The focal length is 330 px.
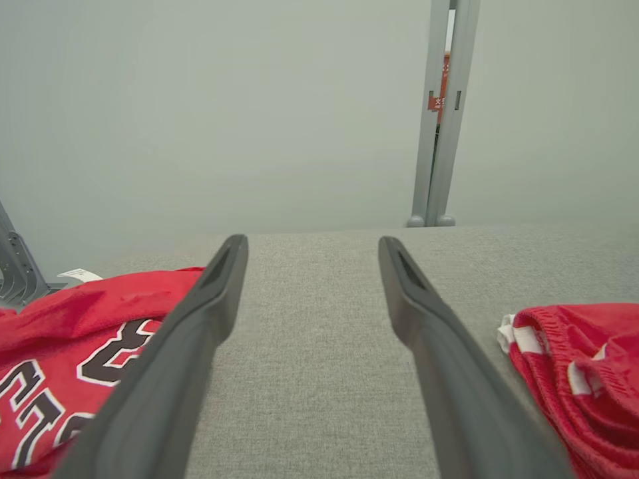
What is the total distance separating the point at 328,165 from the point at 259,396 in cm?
52.3

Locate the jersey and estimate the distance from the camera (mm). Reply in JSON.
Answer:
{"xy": [29, 360], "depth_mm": 192}

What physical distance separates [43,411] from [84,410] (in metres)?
0.02

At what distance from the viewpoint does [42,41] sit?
54.7cm

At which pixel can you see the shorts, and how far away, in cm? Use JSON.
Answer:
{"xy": [622, 372], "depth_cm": 18.3}

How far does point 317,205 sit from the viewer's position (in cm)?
71.5

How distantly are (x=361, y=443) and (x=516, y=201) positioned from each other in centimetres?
68.4

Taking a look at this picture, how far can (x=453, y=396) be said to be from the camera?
6.1cm

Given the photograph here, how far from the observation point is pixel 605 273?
0.32 meters

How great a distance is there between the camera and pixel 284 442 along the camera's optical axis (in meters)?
0.20

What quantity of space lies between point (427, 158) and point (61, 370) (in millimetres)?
658

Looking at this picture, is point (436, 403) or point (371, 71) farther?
point (371, 71)

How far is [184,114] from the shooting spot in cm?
61.9

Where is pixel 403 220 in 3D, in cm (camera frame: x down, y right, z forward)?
(-4.3, 18.7, 73.7)

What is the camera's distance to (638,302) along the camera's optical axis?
0.28 metres

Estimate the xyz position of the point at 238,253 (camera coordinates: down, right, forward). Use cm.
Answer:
(0.4, -2.4, 9.6)

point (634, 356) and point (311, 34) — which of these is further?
point (311, 34)

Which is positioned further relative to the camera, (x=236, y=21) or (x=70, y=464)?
(x=236, y=21)

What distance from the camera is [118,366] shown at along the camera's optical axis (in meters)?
0.20
